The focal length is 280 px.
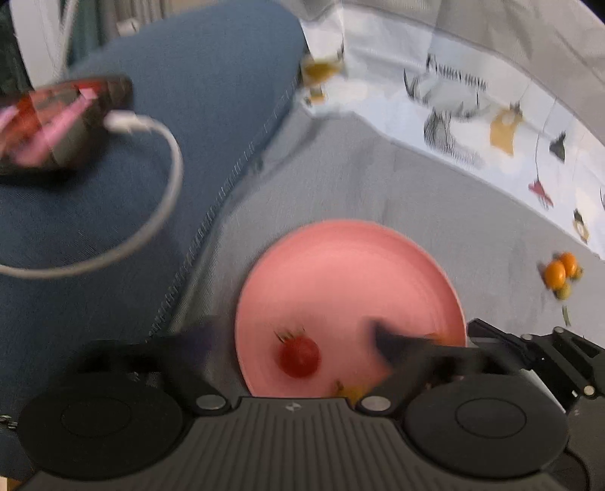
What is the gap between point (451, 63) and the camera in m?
0.360

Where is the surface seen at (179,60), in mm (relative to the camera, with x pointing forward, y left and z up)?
(166, 90, 148)

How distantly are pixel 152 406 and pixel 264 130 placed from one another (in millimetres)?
312

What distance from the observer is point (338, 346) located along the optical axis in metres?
0.214

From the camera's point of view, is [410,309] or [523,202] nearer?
[410,309]

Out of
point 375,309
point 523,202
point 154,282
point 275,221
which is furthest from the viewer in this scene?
point 523,202

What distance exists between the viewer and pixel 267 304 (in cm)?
21.6

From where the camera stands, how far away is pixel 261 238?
0.243 metres

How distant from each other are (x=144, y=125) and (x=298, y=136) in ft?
0.861

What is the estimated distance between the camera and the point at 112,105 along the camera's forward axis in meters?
0.100

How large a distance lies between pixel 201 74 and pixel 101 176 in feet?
0.403

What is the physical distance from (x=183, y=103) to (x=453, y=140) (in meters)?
0.427

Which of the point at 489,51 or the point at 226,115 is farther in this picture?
the point at 489,51

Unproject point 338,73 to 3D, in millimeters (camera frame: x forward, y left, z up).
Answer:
(426, -77, 320)

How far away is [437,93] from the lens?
0.402 meters

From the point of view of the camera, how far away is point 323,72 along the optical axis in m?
0.405

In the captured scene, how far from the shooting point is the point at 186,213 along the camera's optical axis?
18.5 centimetres

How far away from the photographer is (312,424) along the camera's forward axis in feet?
0.175

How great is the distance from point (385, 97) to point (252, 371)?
468 millimetres

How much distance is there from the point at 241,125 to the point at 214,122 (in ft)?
0.167

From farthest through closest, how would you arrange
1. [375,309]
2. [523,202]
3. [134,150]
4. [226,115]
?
[523,202]
[375,309]
[226,115]
[134,150]

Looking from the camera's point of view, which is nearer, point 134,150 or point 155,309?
point 134,150

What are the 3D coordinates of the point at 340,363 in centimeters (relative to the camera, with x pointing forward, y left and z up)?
(20.7, -3.5, -8.8)
